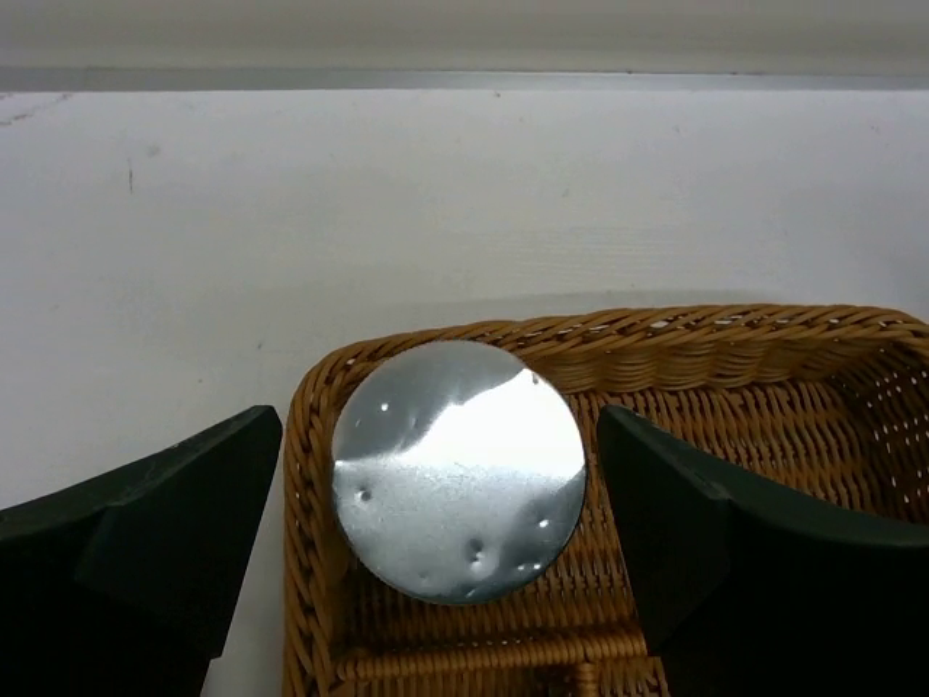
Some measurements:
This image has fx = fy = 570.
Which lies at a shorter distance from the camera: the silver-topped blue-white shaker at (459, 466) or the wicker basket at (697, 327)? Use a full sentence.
In this photo, of the silver-topped blue-white shaker at (459, 466) and the wicker basket at (697, 327), the one closer to the camera is the silver-topped blue-white shaker.
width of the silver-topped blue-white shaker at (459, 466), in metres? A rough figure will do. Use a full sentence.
The true width of the silver-topped blue-white shaker at (459, 466) is 0.06 metres.
